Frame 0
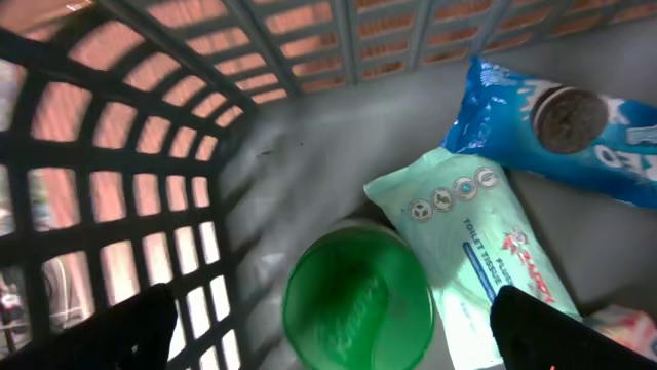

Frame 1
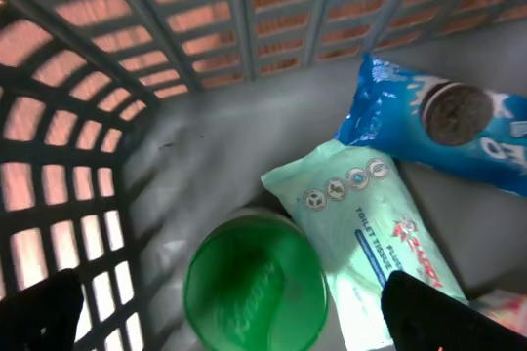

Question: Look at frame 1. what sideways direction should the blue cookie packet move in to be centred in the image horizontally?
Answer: Left

